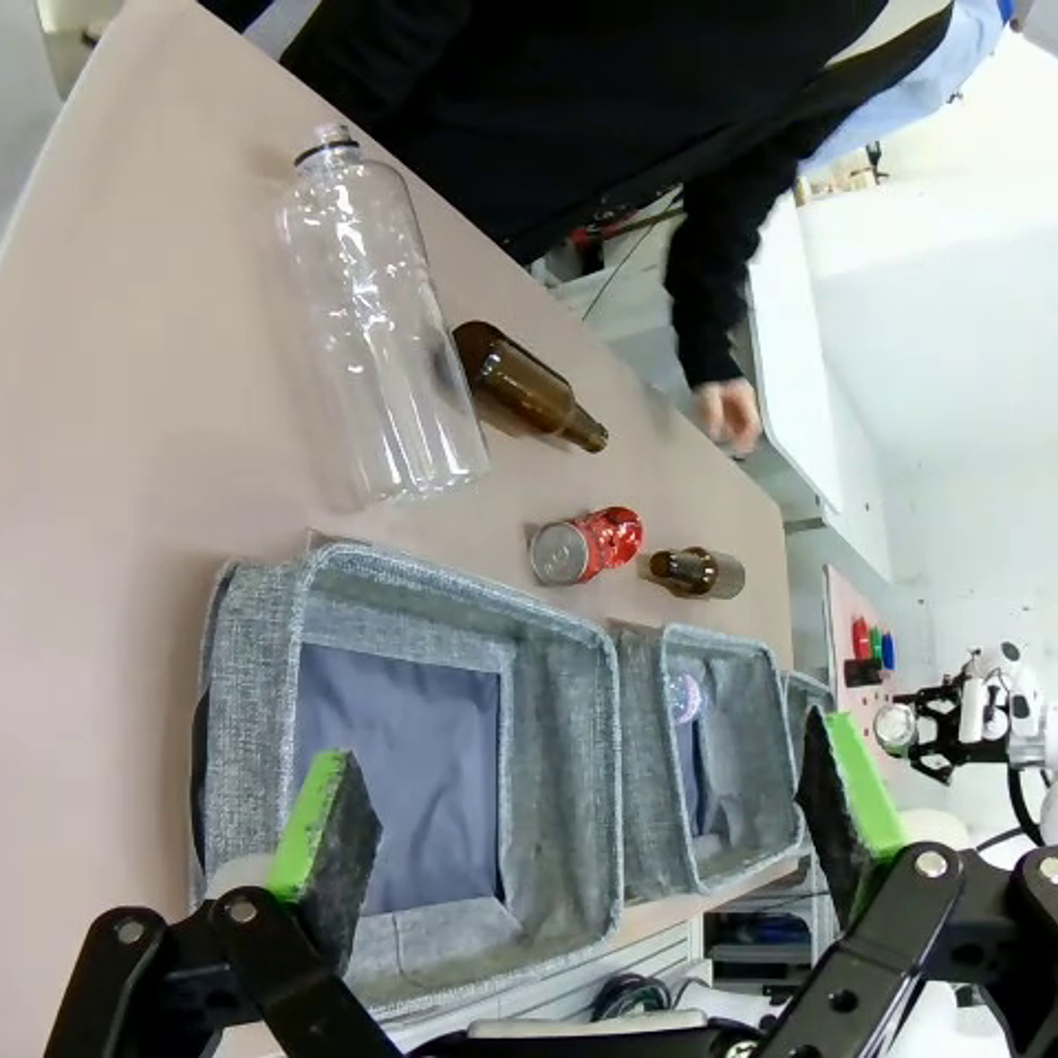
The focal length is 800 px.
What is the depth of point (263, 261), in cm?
43.4
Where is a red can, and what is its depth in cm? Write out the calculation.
Location: (574, 549)
Endpoints: (580, 519), (595, 575)
Size in pixels = √((595 − 580)² + (575 − 519)²) = 58 px
Actual size ≈ 4.5 cm
Depth = focal length × actual size / size in pixels = 800 × 4.5 / 58 = 62.1 cm
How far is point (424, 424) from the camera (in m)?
0.47
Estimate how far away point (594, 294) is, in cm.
252.8
